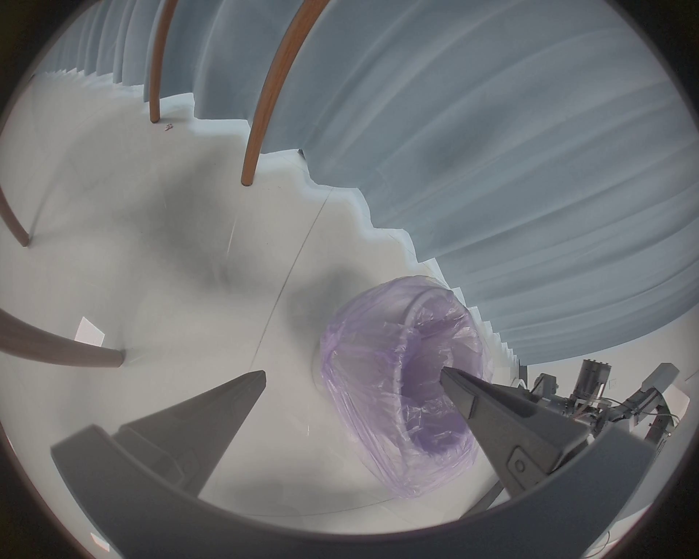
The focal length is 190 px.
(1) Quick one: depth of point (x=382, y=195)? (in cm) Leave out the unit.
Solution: 45.5
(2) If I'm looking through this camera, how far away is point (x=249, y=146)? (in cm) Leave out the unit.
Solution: 27.9
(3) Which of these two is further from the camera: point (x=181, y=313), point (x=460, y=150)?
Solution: point (x=460, y=150)
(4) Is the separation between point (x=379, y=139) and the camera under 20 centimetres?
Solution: no
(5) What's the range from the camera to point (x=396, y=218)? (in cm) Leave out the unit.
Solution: 50.5
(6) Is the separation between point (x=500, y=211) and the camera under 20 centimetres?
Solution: no
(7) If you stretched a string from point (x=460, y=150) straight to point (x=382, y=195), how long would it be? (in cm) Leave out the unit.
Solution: 21.5
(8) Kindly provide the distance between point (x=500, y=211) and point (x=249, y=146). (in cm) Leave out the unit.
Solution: 58.0
